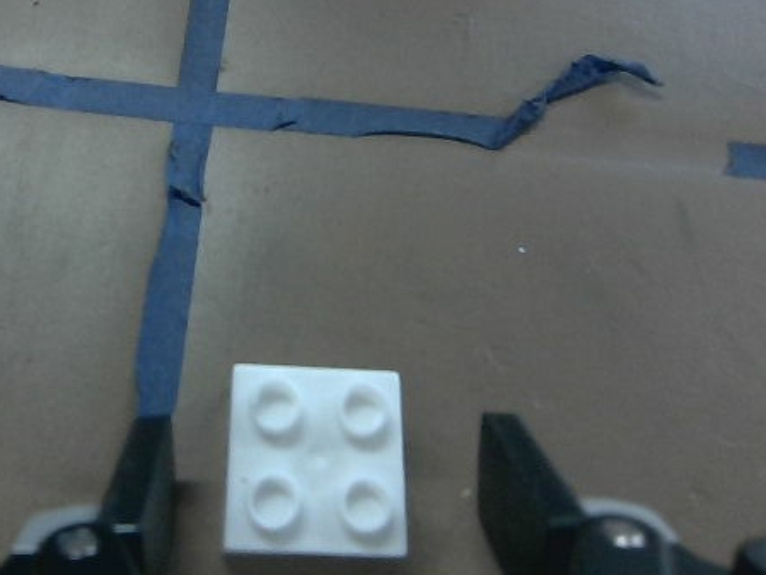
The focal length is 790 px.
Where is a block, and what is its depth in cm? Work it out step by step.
Pixel: (314, 430)
Opposite edges: (229, 458), (403, 463)
Apparent size = √((403 − 229)² + (463 − 458)²) = 174 px
Real size ≈ 3.2 cm
Depth = focal length × real size / apparent size = 790 × 3.2 / 174 = 14.5 cm
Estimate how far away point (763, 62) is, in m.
0.217
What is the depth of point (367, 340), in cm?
17.5
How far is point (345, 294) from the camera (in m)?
0.179
